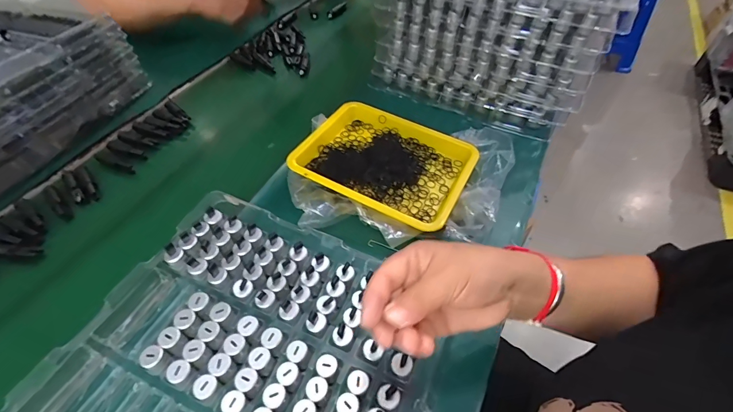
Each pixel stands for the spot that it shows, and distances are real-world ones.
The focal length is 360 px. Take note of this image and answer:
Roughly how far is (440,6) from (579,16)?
0.19 metres

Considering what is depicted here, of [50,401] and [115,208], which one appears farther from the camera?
[115,208]

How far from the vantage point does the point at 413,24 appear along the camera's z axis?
572 mm

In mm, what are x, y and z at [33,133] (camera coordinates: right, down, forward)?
(-499, -109, 550)

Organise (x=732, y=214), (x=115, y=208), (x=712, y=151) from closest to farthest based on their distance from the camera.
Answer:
(x=115, y=208) < (x=732, y=214) < (x=712, y=151)

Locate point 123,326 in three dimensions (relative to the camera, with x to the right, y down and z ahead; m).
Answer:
(-0.252, 0.125, 0.385)

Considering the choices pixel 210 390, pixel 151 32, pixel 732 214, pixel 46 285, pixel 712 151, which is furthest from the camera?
pixel 712 151

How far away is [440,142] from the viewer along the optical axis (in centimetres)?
51.9

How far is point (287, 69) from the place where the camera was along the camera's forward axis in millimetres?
723

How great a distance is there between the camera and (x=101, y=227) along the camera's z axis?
0.53 metres

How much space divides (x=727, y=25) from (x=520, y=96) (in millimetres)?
1881

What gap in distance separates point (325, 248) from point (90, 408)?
262 mm

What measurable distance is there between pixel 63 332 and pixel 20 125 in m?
0.30

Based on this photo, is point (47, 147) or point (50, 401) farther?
point (47, 147)

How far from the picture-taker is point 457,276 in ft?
0.82

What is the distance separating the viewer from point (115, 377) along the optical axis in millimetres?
353

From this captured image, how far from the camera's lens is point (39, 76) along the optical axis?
0.54m

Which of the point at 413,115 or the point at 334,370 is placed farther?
the point at 413,115

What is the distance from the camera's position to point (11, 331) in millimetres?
455

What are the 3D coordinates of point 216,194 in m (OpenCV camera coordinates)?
(-0.191, -0.015, 0.467)

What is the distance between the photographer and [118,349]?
0.37 meters

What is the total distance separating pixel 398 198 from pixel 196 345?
274mm

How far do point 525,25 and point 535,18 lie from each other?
2.0 centimetres
